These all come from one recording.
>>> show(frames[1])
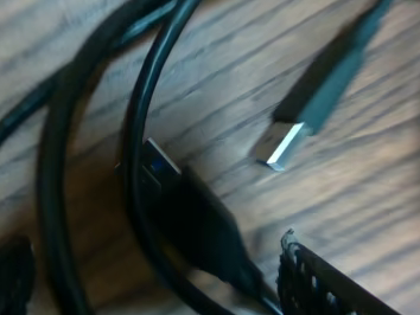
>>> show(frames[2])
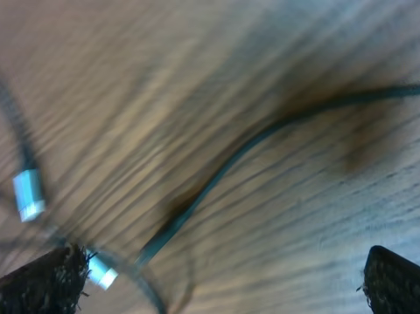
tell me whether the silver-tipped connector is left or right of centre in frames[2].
Left
